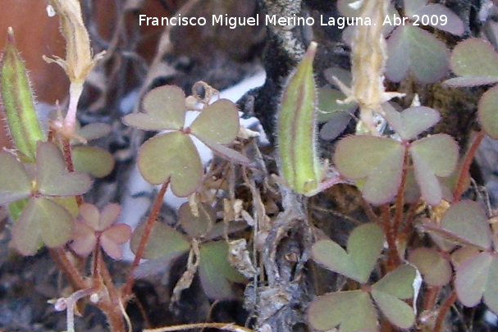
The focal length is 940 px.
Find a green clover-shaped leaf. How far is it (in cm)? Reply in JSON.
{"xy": [177, 138], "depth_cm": 9.0}
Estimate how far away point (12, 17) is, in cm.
10.7
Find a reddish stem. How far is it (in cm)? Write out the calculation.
Pixel: (145, 238)
Opposite edges: (125, 297), (167, 180)
Size in pixels = sqrt((167 - 125)^2 + (297 - 180)^2) = 124 px
True size ≈ 1.2 cm
Distance = focal length * true size / size in pixels = 940 * 1.2 / 124 = 9.1 cm
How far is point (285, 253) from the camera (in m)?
0.100
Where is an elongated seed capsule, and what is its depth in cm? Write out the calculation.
Pixel: (299, 129)
Opposite edges: (299, 191), (310, 43)
Size in pixels = sqrt((310 - 299)^2 + (191 - 43)^2) = 148 px
True size ≈ 1.4 cm
Distance = focal length * true size / size in pixels = 940 * 1.4 / 148 = 8.9 cm
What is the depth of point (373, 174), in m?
0.086
